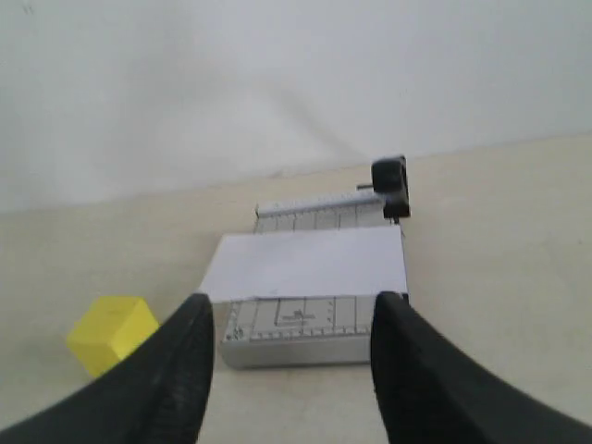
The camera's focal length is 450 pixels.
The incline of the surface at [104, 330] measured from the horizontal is 3°.
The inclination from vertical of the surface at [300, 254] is 90°.
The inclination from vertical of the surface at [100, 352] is 4°.
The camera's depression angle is 35°.
